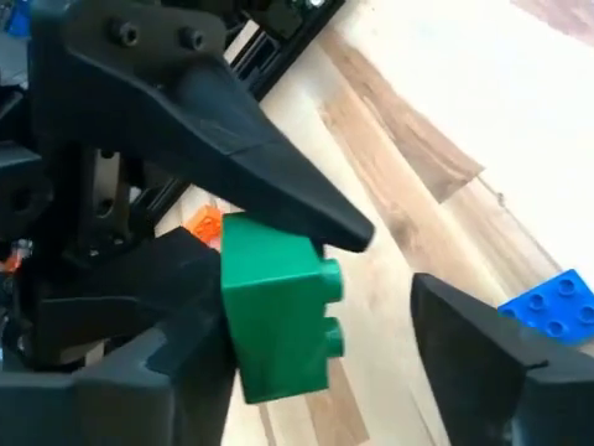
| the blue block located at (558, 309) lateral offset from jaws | Right 13.2 cm. |
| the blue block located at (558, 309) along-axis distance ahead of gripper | 8.5 cm. |
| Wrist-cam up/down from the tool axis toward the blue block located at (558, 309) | Down. |
